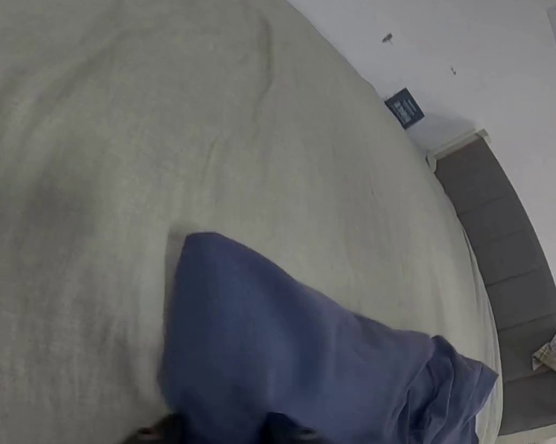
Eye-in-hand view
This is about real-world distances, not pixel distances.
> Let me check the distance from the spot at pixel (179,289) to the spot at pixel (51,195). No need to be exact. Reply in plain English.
~0.06 metres
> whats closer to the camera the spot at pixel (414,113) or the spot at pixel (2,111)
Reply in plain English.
The spot at pixel (2,111), it seems.
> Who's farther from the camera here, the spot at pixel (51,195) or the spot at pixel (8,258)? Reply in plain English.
The spot at pixel (51,195), I'd say.
